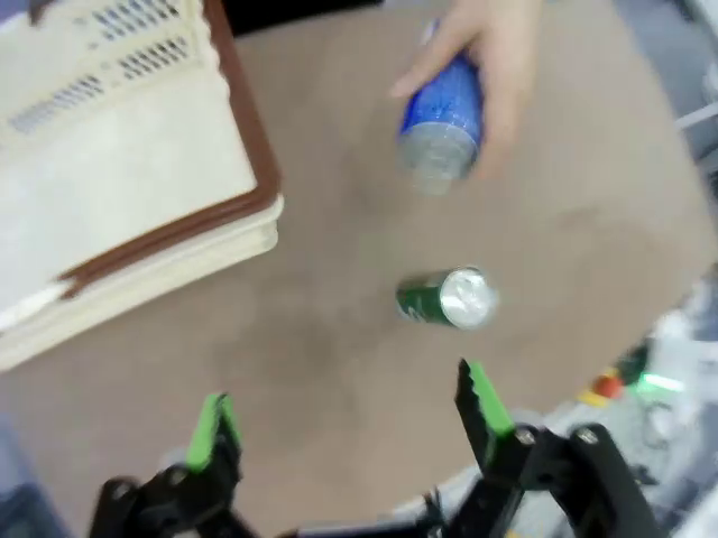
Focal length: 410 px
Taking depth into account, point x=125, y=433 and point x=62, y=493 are 5.5 inches apart.
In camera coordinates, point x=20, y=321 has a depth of 7.7 inches.
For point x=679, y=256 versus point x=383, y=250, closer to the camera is point x=383, y=250.
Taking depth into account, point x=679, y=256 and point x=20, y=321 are 34.2 inches apart.
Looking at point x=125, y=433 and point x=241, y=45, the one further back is point x=241, y=45.
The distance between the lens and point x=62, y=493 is 13.6 inches.
